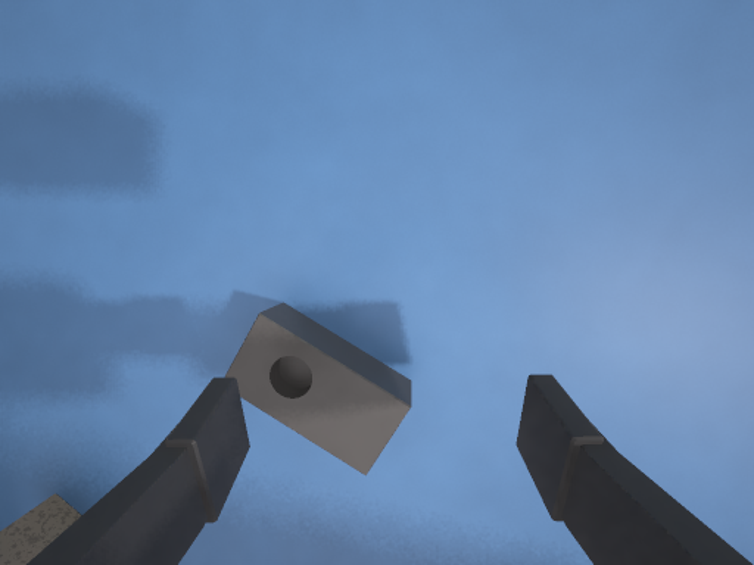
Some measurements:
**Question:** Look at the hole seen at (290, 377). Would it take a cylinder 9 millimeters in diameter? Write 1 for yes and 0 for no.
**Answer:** 1

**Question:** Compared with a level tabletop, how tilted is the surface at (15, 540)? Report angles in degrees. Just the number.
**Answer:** 90

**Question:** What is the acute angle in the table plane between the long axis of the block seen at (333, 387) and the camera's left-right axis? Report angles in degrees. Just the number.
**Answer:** 31

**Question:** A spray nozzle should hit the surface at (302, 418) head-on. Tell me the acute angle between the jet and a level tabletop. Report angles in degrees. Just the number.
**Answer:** 90

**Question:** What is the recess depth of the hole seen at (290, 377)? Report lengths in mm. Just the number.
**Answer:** 8

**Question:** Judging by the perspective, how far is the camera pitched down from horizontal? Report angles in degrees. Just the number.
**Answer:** 81

